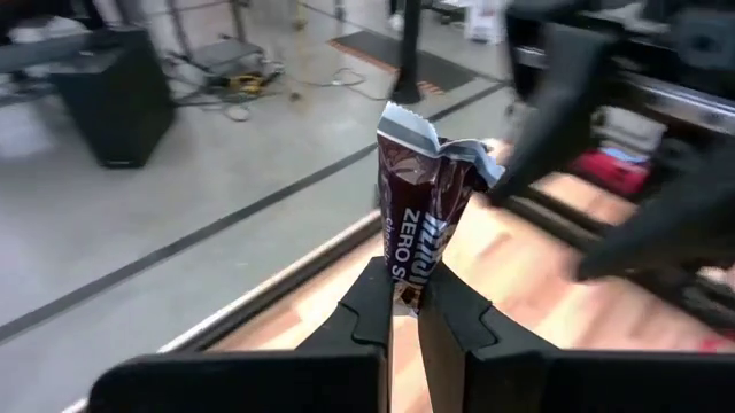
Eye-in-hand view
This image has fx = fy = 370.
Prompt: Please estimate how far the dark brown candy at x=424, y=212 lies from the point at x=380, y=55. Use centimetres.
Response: Roughly 364 centimeters

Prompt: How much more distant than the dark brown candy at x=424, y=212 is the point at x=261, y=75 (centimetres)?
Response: Roughly 295 centimeters

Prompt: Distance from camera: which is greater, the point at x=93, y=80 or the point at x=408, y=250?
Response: The point at x=93, y=80

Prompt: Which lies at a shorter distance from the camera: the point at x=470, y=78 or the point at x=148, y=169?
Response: The point at x=148, y=169

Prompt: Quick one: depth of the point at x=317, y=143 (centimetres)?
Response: Roughly 236 centimeters

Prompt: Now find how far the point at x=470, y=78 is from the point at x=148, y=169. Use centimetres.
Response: Roughly 246 centimeters

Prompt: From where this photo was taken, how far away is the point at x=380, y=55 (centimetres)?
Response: Roughly 343 centimeters

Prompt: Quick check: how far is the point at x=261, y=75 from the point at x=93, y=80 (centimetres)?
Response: Roughly 142 centimeters

